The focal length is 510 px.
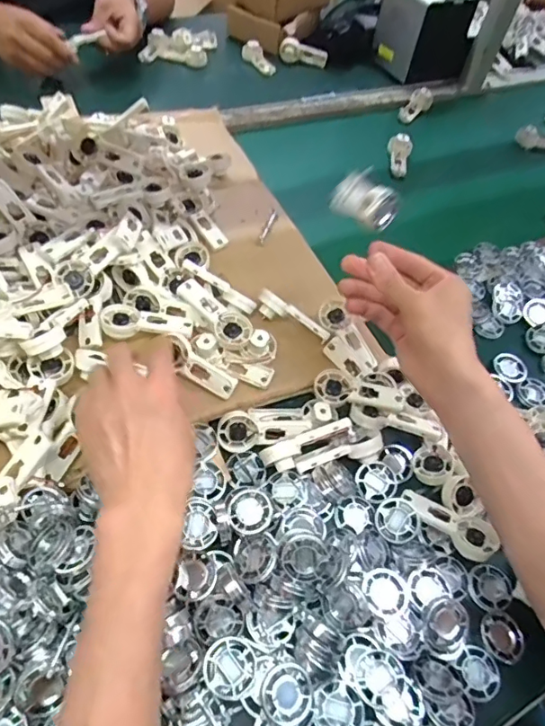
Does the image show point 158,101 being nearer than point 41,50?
No

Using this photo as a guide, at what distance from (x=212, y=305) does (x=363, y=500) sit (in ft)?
0.833

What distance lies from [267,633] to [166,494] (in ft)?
0.484

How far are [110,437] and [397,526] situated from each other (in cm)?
27.5

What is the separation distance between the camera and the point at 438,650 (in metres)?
0.418

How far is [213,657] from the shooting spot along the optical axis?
15.21 inches

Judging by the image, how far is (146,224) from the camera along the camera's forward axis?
1.941 feet

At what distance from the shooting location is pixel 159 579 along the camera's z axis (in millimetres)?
342

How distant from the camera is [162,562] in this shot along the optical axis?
1.132 ft

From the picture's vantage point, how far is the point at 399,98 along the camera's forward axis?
0.963 metres

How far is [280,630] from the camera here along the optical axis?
41.2 centimetres

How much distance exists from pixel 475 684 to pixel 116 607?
30.2 cm

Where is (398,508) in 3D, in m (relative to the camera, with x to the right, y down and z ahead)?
(0.119, 0.137, 0.479)

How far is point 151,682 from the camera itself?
1.044ft

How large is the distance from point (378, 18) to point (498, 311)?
669mm

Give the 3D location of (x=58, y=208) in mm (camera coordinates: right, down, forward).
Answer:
(-237, -170, 562)

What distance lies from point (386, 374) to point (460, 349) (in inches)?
5.55

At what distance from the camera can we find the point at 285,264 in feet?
2.205

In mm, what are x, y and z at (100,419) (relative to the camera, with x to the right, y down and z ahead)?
(-129, 42, 380)

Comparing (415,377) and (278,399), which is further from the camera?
(278,399)

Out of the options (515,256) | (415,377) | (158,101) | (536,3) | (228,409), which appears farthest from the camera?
(536,3)

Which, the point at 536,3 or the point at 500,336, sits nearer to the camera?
the point at 500,336

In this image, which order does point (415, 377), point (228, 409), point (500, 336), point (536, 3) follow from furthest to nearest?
point (536, 3)
point (500, 336)
point (228, 409)
point (415, 377)
